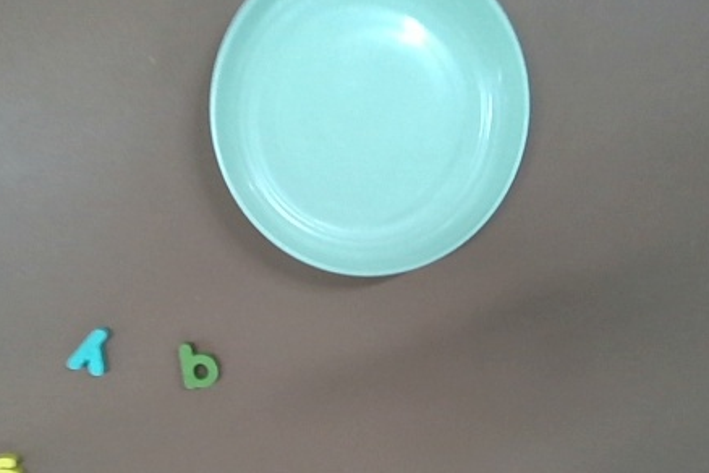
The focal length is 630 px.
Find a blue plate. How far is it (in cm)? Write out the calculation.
Position in the image: (371, 78)
Opposite edges: (211, 106), (528, 106)
Span in pixels = 528 − 211 = 317 px
True span ≈ 19.7 cm
Depth = focal length × true span ÷ span in pixels = 630 × 19.7 ÷ 317 = 39.2 cm
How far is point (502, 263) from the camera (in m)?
0.436
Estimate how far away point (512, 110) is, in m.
0.396
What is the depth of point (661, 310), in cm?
45.2
